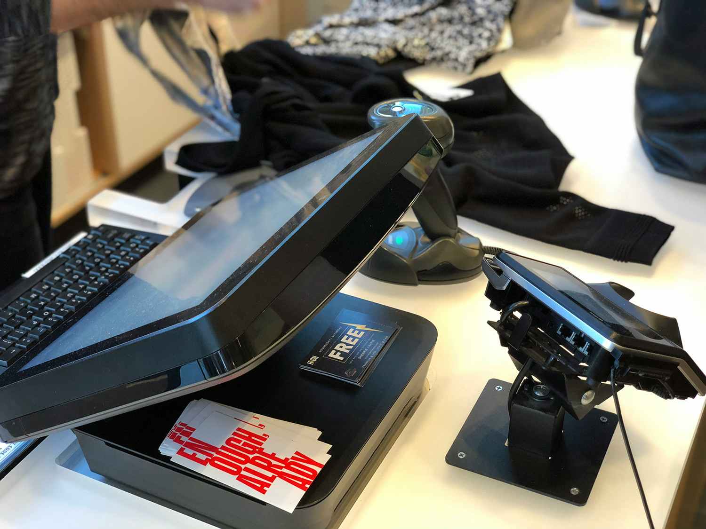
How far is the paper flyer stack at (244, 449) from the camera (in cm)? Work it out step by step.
Endpoints: (178, 417), (317, 476)
Real span ≈ 12.2 cm
Span in the image = sqrt((317 - 178)^2 + (476 - 417)^2) = 151 px
Focal length ≈ 750 px
Depth = focal length * real span / span in the image = 750 * 12.2 / 151 = 60.6 cm
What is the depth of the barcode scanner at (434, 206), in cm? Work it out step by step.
Endpoints: (421, 99), (413, 285)
Real span ≈ 22.2 cm
Span in the image = sqrt((421 - 413)^2 + (285 - 99)^2) = 186 px
Depth = focal length * real span / span in the image = 750 * 22.2 / 186 = 89.5 cm
